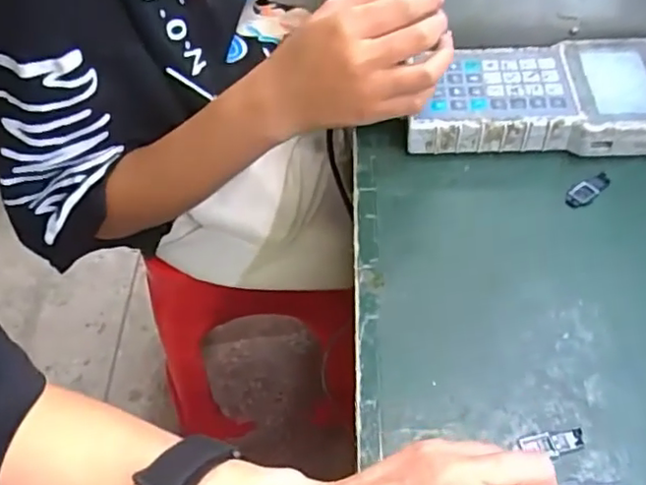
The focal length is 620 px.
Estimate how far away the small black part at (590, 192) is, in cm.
44.3
